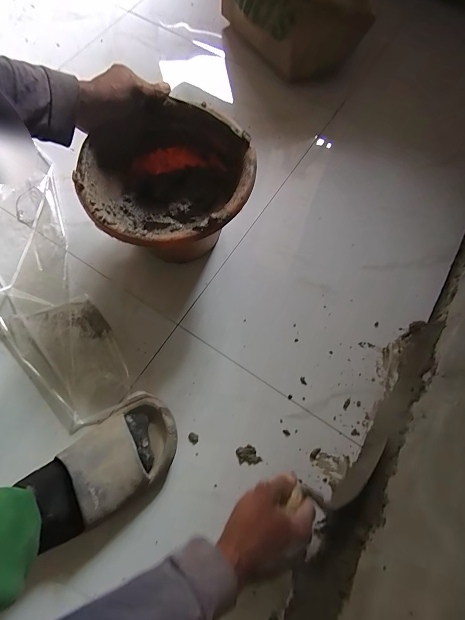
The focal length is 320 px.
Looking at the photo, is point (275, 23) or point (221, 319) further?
point (275, 23)

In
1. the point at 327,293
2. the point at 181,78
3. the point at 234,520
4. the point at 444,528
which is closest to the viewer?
the point at 444,528

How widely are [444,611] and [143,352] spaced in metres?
0.454

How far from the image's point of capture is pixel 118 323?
548 millimetres

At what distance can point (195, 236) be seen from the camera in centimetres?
43.5

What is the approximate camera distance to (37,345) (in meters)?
0.532

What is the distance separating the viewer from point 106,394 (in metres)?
0.509

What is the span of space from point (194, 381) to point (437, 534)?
349 millimetres

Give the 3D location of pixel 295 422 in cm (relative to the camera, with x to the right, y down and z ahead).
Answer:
(10.0, 17.8, 50.5)

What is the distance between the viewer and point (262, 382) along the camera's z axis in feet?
1.720

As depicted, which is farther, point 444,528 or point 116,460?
point 116,460

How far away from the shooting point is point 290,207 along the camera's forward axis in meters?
0.628

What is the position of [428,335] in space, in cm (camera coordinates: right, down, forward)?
(32.6, 4.2, 53.0)

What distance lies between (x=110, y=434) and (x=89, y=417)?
0.251 feet

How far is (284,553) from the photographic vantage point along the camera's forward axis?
1.121ft

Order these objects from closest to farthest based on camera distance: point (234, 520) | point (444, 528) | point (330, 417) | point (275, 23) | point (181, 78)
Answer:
1. point (444, 528)
2. point (234, 520)
3. point (330, 417)
4. point (275, 23)
5. point (181, 78)

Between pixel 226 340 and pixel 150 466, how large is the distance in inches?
8.66

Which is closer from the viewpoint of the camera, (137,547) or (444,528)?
(444,528)

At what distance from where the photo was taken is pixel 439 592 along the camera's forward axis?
26.1cm

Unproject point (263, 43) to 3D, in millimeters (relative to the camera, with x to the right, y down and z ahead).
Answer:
(70, -598, 718)

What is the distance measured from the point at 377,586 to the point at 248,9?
1.040 meters

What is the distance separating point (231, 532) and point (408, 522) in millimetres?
188

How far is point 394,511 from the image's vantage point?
14.52 inches
